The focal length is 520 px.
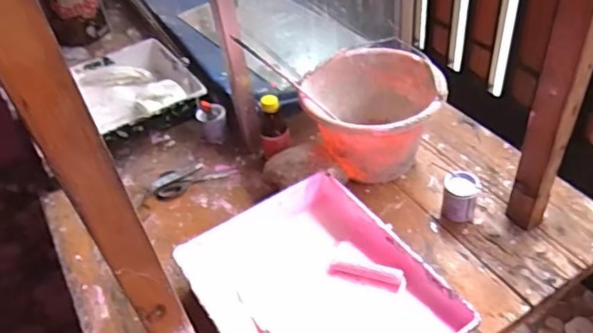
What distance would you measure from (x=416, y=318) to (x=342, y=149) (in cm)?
32.7

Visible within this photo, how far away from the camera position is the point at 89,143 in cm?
34.0

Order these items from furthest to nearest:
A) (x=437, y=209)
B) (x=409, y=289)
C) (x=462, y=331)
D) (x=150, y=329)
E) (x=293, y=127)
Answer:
(x=293, y=127) > (x=437, y=209) > (x=409, y=289) > (x=462, y=331) > (x=150, y=329)

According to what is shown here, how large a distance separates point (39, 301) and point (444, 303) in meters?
1.596

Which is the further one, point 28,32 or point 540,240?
point 540,240

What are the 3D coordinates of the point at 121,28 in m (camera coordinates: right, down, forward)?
(-0.512, -0.405, 1.557)

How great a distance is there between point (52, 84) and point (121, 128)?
0.795 meters

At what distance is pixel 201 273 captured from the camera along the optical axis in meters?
0.771

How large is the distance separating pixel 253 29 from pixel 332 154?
1.723ft

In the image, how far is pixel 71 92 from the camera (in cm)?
31.8

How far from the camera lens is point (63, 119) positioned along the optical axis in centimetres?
32.2

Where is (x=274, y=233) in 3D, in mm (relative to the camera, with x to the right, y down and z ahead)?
(-36, 108, 841)

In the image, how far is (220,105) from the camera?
107.4 centimetres

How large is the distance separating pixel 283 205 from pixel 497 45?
93.3 centimetres

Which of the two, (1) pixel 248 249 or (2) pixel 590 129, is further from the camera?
(2) pixel 590 129

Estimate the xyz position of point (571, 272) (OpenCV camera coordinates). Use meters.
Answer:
(0.418, 0.161, 0.771)

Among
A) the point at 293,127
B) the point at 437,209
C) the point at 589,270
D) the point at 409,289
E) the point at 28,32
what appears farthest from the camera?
the point at 293,127

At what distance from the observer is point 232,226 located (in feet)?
2.720

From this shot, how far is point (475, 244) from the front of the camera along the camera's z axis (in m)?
0.829

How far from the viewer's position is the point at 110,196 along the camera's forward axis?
0.367 metres

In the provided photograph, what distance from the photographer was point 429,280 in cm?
69.6

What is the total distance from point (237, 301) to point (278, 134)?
0.350 meters

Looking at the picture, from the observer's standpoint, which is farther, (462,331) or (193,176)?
(193,176)
